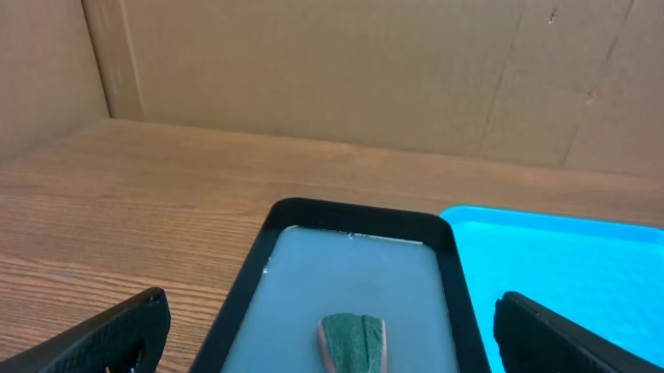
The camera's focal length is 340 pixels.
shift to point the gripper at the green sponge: right by 1.3 cm and down by 13.1 cm
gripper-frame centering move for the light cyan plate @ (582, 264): right by 27.1 cm and down by 16.3 cm
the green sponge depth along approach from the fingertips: 10.3 cm
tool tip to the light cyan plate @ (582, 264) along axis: 21.9 cm
